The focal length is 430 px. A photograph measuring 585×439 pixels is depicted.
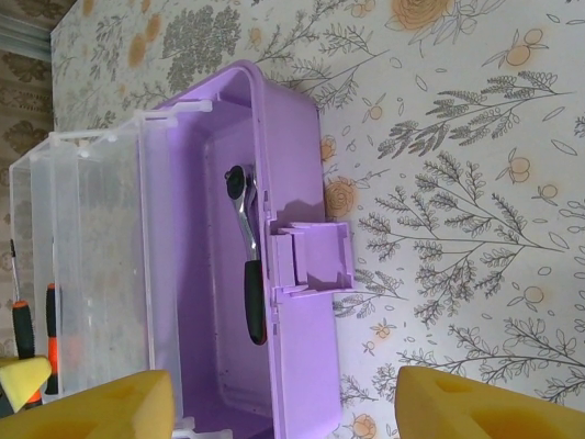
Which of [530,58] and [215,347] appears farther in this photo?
[215,347]

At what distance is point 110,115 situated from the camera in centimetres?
55.7

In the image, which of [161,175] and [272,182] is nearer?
[272,182]

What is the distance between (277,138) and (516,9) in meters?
0.152

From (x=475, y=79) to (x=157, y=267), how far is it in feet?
0.829

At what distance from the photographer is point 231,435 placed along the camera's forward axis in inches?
11.88

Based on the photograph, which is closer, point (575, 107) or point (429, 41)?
point (575, 107)

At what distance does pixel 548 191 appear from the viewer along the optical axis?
22.6 cm

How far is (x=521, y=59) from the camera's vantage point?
23.5cm

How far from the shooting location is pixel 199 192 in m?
0.402

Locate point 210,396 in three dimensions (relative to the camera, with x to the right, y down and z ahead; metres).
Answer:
(-0.074, 0.159, 0.379)

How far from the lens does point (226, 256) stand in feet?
1.276

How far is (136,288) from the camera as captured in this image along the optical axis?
0.338 m

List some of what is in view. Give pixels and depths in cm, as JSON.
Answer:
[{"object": "ratchet", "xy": [255, 303], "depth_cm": 34.1}]

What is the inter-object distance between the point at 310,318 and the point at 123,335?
0.524 feet

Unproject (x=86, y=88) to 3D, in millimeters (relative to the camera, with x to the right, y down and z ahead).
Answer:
(-299, -190, 610)

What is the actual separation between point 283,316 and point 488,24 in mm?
206

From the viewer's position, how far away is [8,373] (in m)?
0.298
